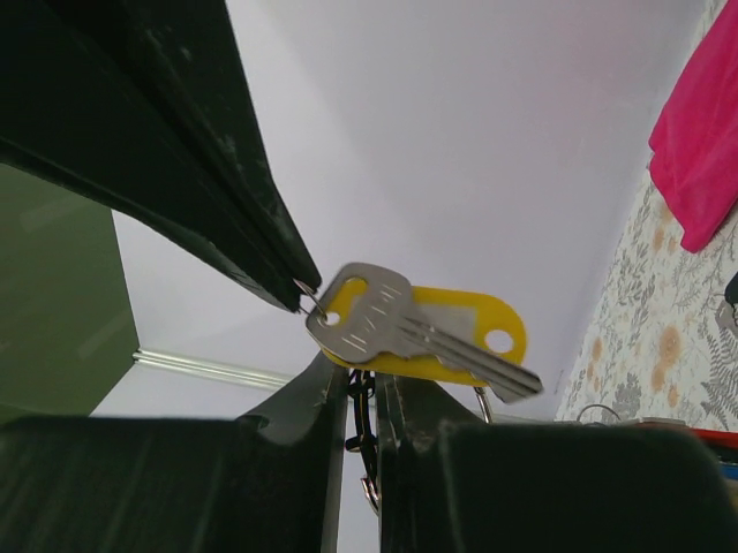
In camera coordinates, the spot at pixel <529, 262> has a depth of 29.8 inches.
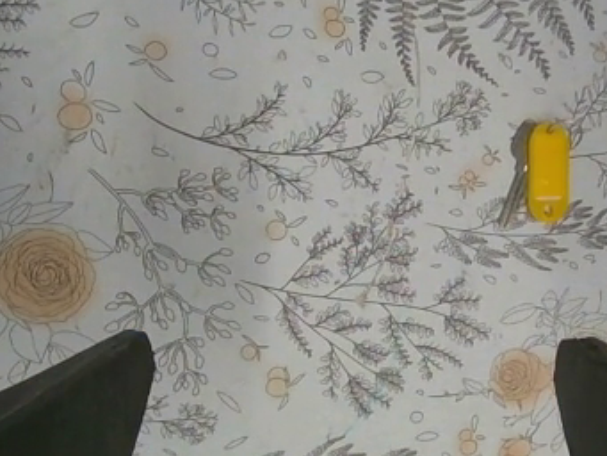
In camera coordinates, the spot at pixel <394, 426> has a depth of 12.5 inches.
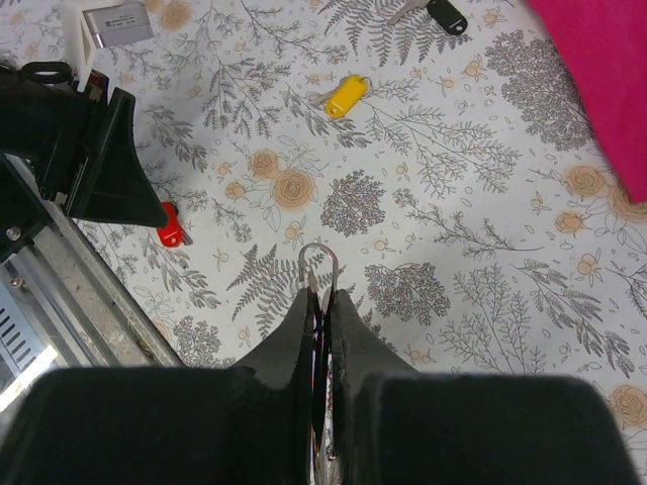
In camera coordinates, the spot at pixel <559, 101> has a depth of 13.6 inches.
